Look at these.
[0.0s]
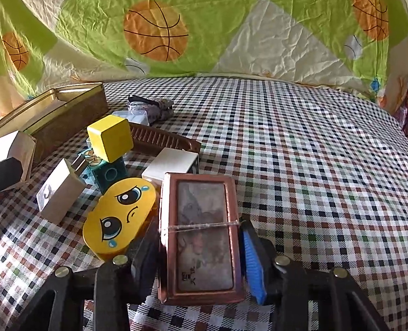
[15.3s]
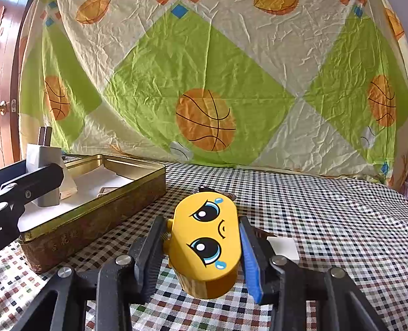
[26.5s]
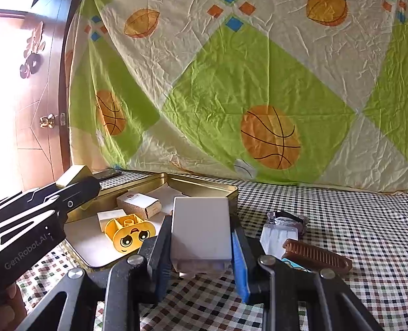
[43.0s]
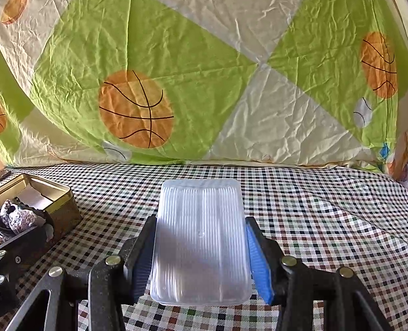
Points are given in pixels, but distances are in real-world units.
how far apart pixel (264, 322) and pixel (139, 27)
Roughly 458 mm.

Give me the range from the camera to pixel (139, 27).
Roughly 297 mm.

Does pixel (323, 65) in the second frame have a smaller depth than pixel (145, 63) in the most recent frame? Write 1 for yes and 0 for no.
0

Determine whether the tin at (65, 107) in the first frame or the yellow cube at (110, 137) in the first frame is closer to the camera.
The yellow cube.

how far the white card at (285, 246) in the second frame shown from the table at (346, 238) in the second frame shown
Roughly 143 mm.

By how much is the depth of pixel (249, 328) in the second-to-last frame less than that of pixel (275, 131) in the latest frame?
237 mm.

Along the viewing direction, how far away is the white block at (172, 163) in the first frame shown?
Roughly 153 mm.

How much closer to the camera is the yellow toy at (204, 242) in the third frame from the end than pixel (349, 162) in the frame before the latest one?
321 mm.

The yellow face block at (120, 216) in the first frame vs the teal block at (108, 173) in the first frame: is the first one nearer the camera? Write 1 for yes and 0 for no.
1

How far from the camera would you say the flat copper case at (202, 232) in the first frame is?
Roughly 98 mm.

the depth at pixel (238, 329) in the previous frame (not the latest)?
Roughly 135 mm.

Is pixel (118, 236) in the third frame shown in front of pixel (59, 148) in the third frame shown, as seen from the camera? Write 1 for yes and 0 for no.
1

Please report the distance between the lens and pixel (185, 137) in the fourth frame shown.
Roughly 383 mm.

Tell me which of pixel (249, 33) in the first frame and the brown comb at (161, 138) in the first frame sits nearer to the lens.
The brown comb at (161, 138) in the first frame.

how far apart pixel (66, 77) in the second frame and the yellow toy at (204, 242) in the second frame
Roughly 693 mm.

